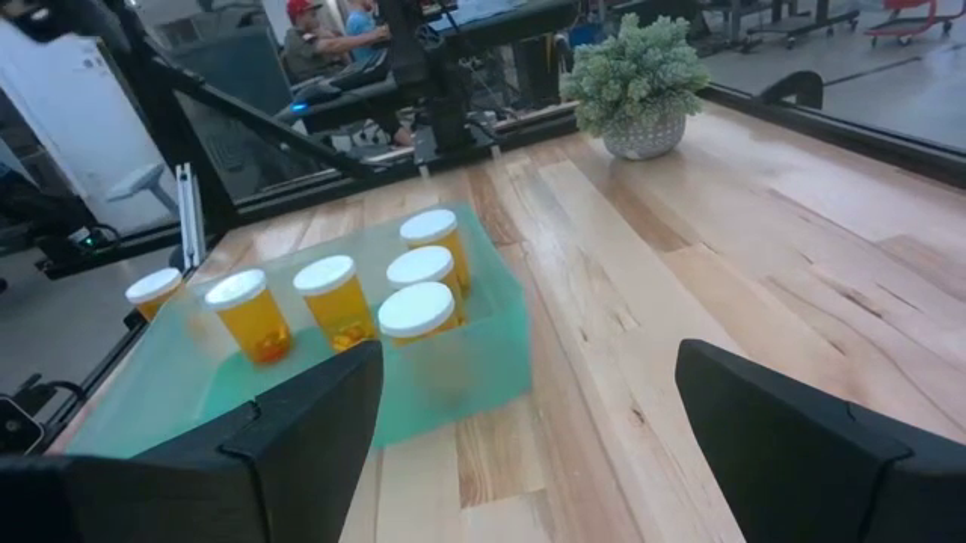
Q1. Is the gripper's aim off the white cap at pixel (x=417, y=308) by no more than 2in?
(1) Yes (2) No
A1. 2

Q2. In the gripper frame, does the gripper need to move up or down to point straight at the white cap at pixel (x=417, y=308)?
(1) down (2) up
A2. 1

